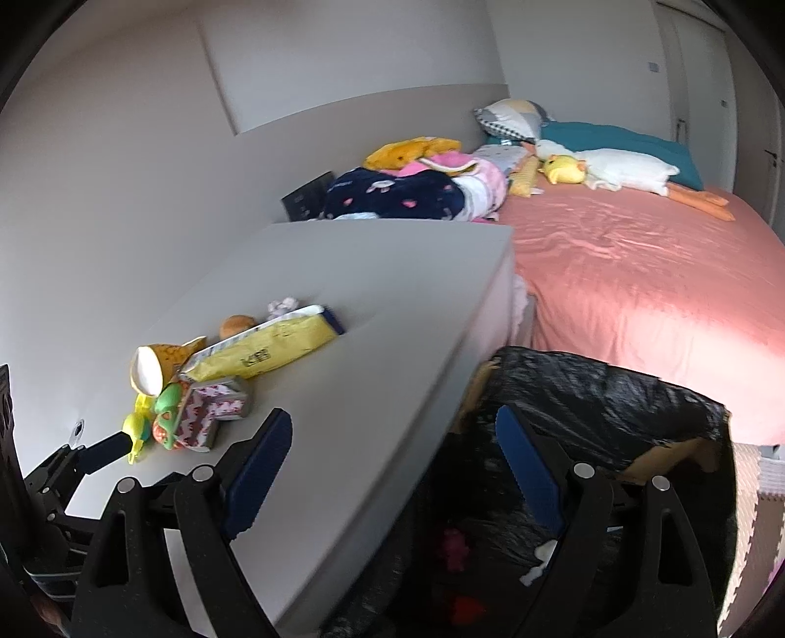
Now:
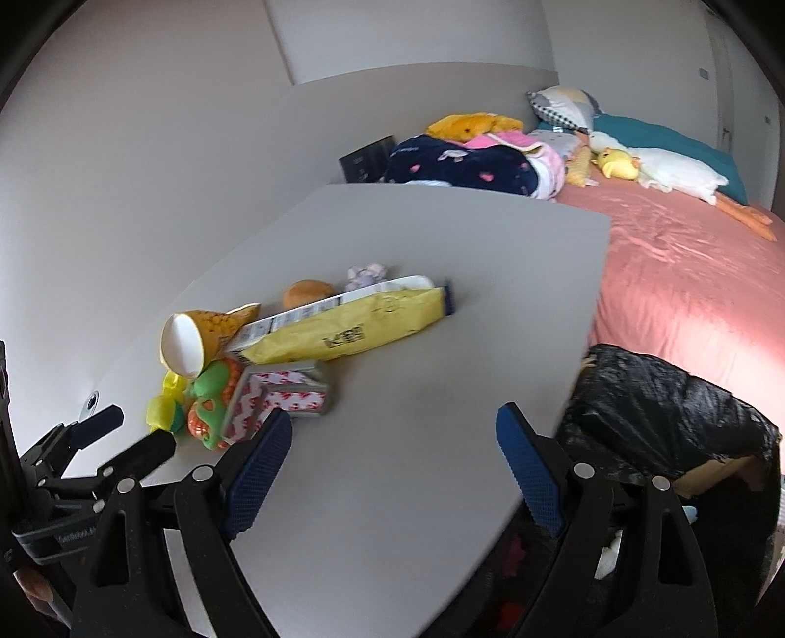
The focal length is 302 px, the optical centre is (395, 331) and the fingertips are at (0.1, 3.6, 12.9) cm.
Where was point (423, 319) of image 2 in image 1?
[312, 340]
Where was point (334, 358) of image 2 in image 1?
[254, 375]
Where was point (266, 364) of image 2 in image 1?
[204, 381]
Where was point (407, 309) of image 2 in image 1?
[298, 333]
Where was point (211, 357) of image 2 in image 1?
[167, 379]
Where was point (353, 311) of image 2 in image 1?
[260, 337]
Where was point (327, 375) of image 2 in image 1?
[246, 387]
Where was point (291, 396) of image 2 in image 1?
[223, 404]
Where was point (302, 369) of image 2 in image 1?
[226, 383]
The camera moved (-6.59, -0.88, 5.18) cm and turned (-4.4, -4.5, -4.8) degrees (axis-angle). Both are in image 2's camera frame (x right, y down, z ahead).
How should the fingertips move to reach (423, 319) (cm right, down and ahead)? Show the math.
In image 1: (312, 340)
Lens distortion: small
With the camera's turn undone = (312, 340) rotated by (4.4, 4.5, 4.8) degrees = (337, 311)
Disparity in x = 337 − 423 = -86 px
Pixels from centre = 337 − 395 = -58 px
Depth = (focal length × move right − pixels from centre × move ahead) ÷ disparity = (302 × (-6.59) − (-58) × 5.18) ÷ (-86) = (-1990.18 − (-300.44)) ÷ (-86) = -1689.74 ÷ (-86) = 19.6 cm
Right of the camera = (x − centre x) × depth ÷ focal length = (423 − 395) × 19.6 ÷ 302 = 1.8 cm
Down from the camera = (y − centre y) × depth ÷ focal length = (319 − 331) × 19.6 ÷ 302 = -0.8 cm
Offset = (right, down, depth) − fingertips = (1.8, -0.8, 19.6) − (0.1, 3.6, 12.9) = (1.7, -4.4, 6.7) cm
Between the fingers? no
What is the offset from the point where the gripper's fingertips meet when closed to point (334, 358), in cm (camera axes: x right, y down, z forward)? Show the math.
In image 1: (254, 375)
Lens distortion: too large to triangulate
Estimated depth ≈ 20.4 cm
Right of the camera = (x − centre x) × depth ÷ focal length = (334 − 395) × 20.4 ÷ 302 = -4.1 cm
Down from the camera = (y − centre y) × depth ÷ focal length = (358 − 331) × 20.4 ÷ 302 = 1.8 cm
Offset = (right, down, depth) − fingertips = (-4.1, 1.8, 20.4) − (0.1, 3.6, 12.9) = (-4.2, -1.8, 7.5) cm
Between the fingers? no
